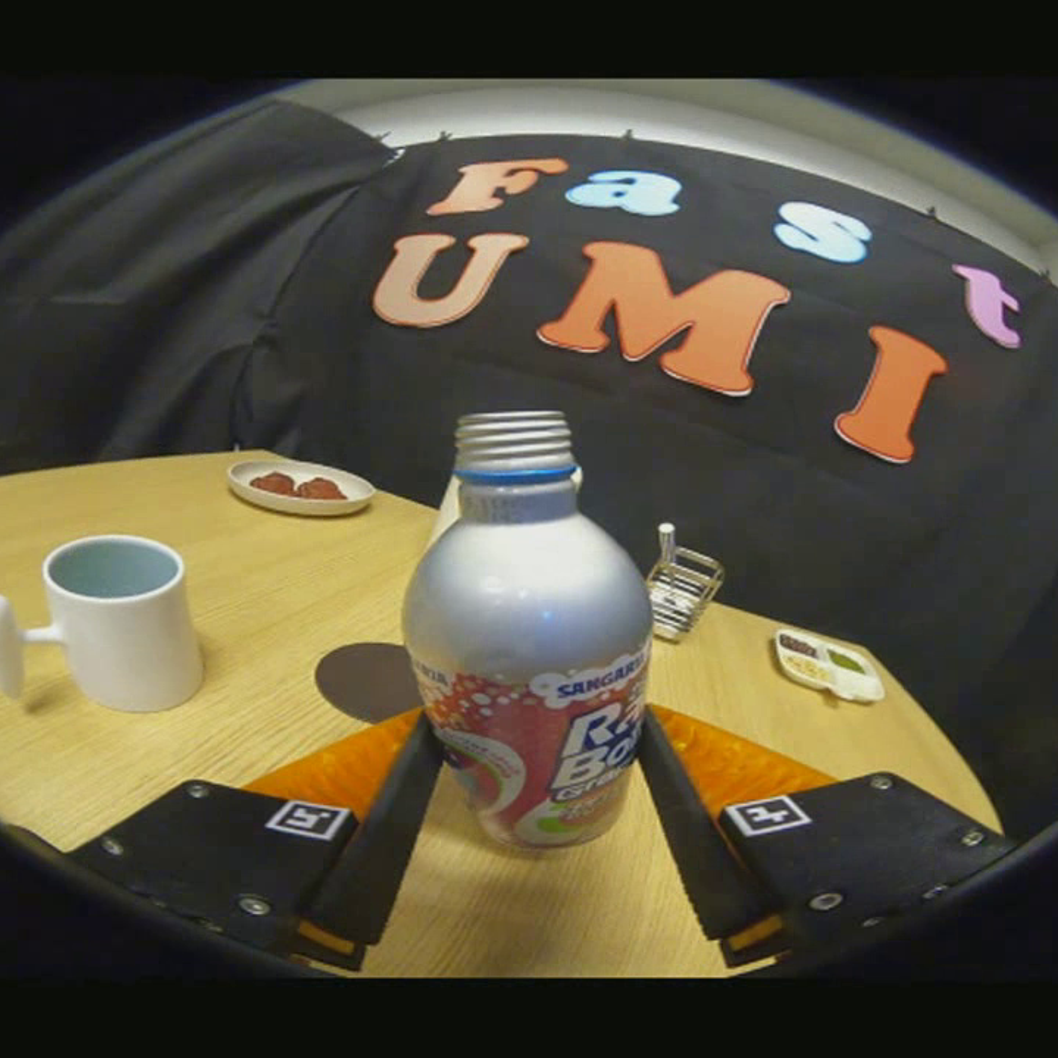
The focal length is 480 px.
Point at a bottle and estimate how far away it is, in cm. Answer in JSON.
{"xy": [528, 626], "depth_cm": 9.8}
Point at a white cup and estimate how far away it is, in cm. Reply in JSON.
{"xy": [122, 629], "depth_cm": 13.9}
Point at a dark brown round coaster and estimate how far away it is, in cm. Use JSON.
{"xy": [365, 670], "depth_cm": 27.7}
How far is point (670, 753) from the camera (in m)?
0.111
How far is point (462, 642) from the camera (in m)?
0.101
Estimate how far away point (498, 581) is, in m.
0.101
